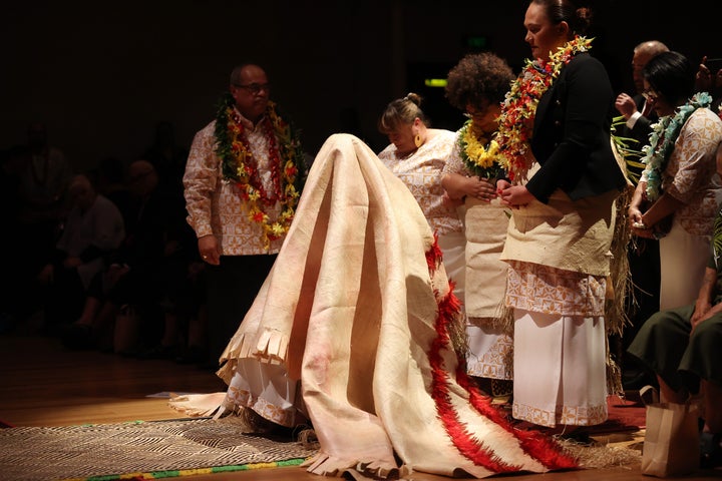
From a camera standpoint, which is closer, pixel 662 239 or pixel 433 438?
pixel 433 438

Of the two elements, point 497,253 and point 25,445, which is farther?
point 497,253

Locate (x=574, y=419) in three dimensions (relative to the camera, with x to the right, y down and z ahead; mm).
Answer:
(795, 668, 4137)

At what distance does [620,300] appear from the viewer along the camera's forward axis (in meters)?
4.72

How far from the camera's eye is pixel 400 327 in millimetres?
4070

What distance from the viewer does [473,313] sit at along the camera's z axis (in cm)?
512

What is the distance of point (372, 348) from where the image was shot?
13.9ft

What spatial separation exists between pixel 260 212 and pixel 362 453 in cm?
214

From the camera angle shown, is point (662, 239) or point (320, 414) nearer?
point (320, 414)

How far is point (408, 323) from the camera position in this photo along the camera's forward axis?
4.25 meters

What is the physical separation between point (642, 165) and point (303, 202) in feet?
5.31

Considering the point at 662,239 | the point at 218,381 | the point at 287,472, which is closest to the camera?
the point at 287,472

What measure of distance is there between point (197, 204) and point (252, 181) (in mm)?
305

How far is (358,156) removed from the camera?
14.6 feet

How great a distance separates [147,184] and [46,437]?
3.74 metres

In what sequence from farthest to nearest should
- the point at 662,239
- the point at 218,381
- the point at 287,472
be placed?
the point at 218,381
the point at 662,239
the point at 287,472

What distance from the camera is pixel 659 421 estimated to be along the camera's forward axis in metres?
3.72

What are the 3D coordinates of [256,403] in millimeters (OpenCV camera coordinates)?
(-417, 649, 4418)

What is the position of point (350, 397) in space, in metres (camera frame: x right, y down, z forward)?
(-0.04, 0.58, 4.12)

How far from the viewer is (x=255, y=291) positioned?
5867 millimetres

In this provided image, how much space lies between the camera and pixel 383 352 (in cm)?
402

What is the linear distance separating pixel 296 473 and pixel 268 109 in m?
2.51

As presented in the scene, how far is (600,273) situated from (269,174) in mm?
2114
